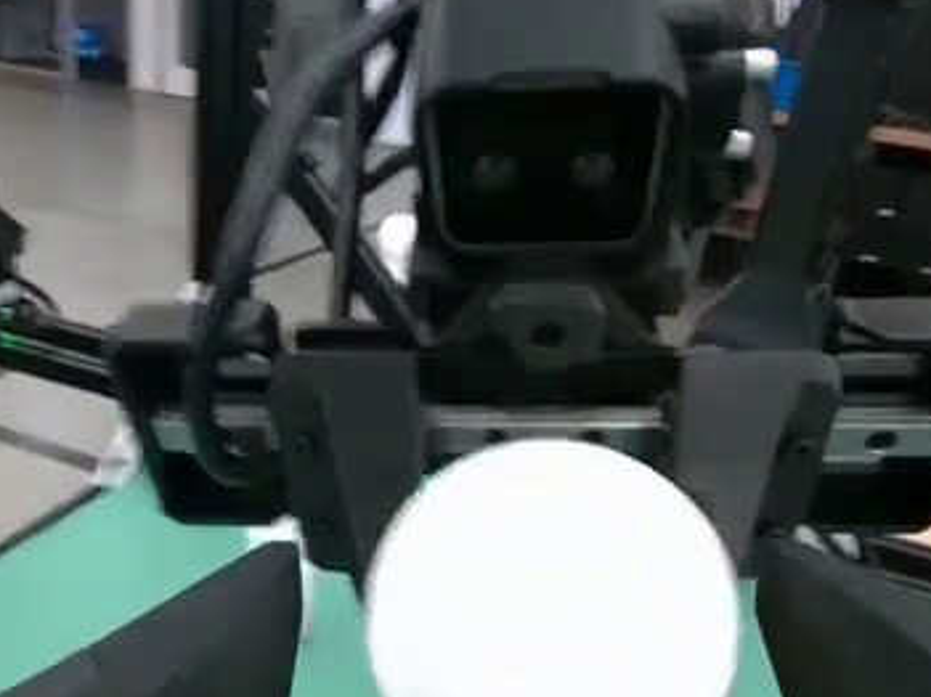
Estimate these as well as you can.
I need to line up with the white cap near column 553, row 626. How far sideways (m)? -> right 0.002 meters
